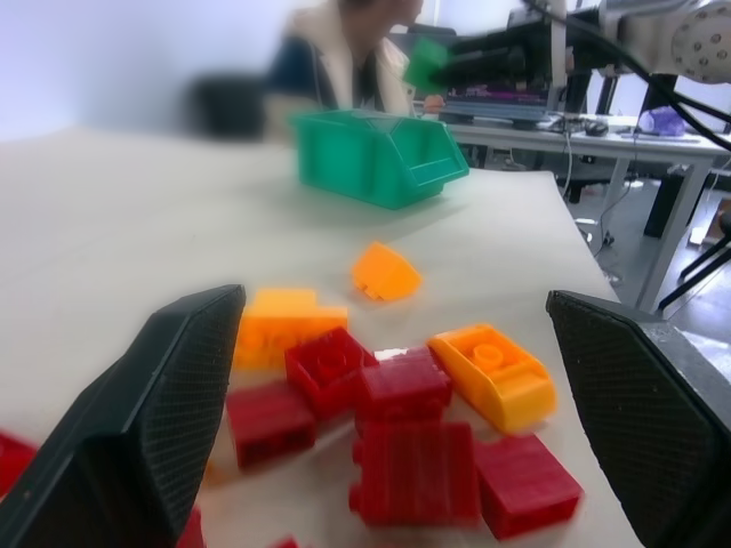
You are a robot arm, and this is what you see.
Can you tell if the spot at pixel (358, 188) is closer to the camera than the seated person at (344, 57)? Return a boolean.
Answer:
true
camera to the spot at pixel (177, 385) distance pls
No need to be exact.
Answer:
7 centimetres.
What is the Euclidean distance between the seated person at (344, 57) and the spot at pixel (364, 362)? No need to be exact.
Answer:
~90 centimetres
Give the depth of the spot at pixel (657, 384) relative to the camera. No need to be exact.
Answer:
7 centimetres.
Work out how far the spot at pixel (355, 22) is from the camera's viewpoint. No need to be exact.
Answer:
Roughly 95 centimetres.
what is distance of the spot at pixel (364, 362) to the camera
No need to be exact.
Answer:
It's about 21 centimetres away.
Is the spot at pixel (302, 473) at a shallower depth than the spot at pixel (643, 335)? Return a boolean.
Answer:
false
